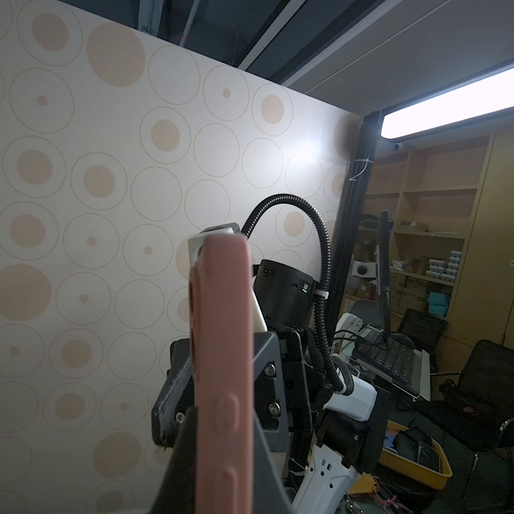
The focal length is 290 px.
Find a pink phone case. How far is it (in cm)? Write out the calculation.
Pixel: (219, 273)
Opposite edges: (193, 375), (252, 373)
Apparent size = √((252 - 193)² + (375 - 373)²) = 59 px
Actual size ≈ 1.3 cm
Distance = focal length · actual size / apparent size = 290 · 1.3 / 59 = 6.4 cm
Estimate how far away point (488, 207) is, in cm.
282.0
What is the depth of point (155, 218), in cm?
60.9
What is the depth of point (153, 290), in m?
0.630
